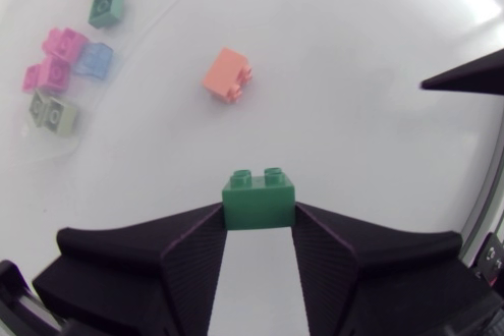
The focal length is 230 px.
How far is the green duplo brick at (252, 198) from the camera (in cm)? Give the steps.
Real size ~ 3.1 cm
Opposite edges: (222, 201), (294, 196)
Size in the image = sqrt((294 - 222)**2 + (201 - 196)**2) = 72 px
Distance = focal length * real size / size in the image = 230 * 3.1 / 72 = 9.9 cm
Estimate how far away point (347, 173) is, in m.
0.175
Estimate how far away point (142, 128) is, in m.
0.178
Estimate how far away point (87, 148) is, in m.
0.178
